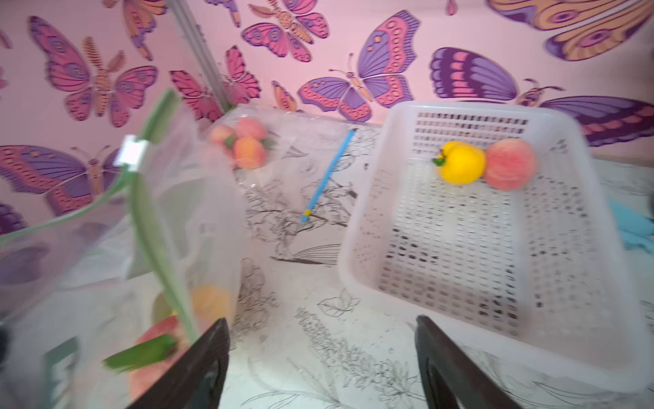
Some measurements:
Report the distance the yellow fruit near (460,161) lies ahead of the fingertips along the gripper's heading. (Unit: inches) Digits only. 11.8
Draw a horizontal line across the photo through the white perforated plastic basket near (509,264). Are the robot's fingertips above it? no
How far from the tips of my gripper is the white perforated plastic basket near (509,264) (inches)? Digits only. 14.2
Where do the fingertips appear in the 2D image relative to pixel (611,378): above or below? above
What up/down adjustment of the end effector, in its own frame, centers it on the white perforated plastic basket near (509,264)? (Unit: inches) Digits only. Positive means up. -5.4
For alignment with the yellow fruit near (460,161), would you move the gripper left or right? right
